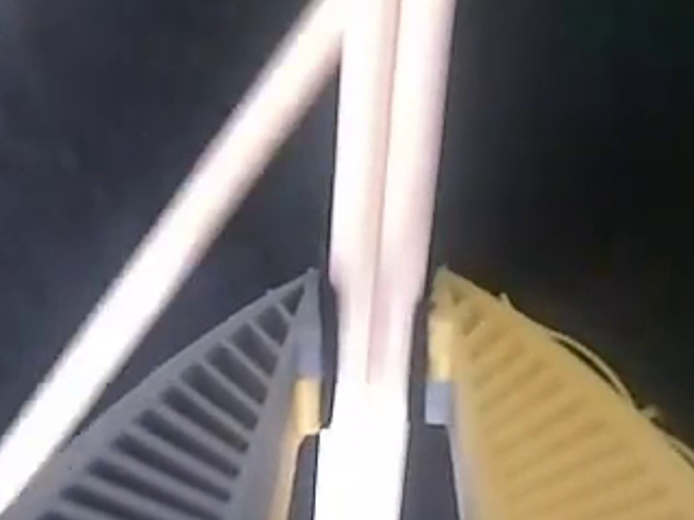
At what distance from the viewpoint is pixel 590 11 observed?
11.3 centimetres

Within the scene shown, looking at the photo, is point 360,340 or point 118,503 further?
point 360,340

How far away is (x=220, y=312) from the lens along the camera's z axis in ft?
0.449

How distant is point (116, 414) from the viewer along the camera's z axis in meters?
0.104

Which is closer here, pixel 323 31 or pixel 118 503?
pixel 118 503

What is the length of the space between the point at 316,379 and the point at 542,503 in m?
0.033

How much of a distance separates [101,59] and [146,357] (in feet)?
0.138

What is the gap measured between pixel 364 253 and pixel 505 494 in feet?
0.124

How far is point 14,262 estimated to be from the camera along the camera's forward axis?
5.46 inches

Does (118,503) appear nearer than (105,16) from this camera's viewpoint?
Yes

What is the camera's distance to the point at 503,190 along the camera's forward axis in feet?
0.407

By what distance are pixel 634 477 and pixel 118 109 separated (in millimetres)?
76

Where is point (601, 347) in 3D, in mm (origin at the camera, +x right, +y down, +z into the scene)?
(34, 12, 132)

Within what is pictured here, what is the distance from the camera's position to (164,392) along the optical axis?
107 mm

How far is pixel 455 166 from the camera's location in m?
0.123

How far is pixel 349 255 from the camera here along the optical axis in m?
0.122

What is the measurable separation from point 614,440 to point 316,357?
0.117 ft

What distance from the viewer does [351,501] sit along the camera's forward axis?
138mm

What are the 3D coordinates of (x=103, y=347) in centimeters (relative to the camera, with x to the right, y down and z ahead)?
(-3.3, 1.2, 14.2)

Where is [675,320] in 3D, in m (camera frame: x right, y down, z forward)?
(0.043, 0.008, 0.128)
